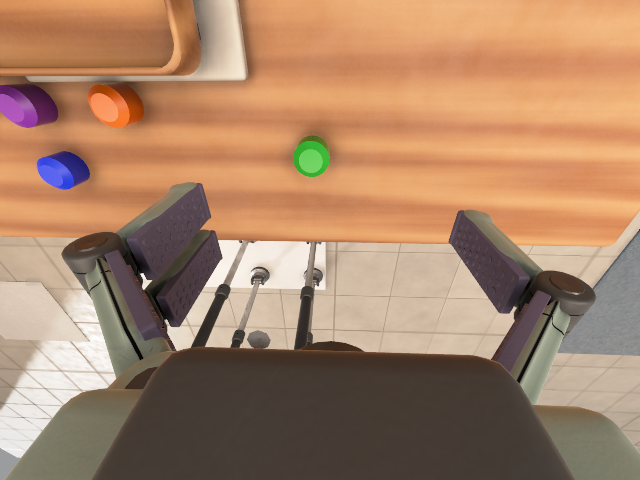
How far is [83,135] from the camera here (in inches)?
8.52

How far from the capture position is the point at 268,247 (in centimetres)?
125.1

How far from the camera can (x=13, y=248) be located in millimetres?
1343

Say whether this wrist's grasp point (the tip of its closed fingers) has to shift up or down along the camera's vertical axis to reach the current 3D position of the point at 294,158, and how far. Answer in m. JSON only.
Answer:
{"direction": "up", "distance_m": 0.055}

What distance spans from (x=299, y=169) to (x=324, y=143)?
28mm

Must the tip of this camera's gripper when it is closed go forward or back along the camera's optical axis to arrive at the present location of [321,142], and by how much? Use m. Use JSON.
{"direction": "forward", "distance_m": 0.067}

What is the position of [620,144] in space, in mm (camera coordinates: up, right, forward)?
(74, 233, 203)

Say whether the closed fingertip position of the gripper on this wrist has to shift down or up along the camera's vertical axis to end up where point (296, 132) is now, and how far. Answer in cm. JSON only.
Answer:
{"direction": "up", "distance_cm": 7.8}

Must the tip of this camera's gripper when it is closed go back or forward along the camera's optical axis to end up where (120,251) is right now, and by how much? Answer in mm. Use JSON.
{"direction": "back", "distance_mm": 51}

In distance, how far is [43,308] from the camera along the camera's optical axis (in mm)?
1592

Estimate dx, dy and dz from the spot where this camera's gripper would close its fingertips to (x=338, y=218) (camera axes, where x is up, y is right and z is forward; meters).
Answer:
(0.013, 0.012, 0.118)

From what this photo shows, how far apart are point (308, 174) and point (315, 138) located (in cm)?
2.8

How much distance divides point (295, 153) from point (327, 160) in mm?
25

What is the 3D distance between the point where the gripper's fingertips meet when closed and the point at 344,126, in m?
0.11

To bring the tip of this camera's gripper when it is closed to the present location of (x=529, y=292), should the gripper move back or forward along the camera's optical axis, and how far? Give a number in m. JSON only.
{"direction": "back", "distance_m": 0.046}

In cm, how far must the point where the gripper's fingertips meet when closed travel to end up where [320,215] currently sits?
11.8

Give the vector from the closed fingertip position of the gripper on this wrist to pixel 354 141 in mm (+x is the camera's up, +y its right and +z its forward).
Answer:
(71, 22, 78)

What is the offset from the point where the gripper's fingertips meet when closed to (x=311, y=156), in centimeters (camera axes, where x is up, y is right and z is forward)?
(5.5, -1.2, 6.4)

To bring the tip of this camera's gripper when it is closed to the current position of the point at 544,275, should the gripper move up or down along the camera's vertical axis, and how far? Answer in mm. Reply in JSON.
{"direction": "down", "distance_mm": 19}

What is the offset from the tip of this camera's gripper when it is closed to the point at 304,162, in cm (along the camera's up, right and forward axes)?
(5.1, -1.7, 6.7)
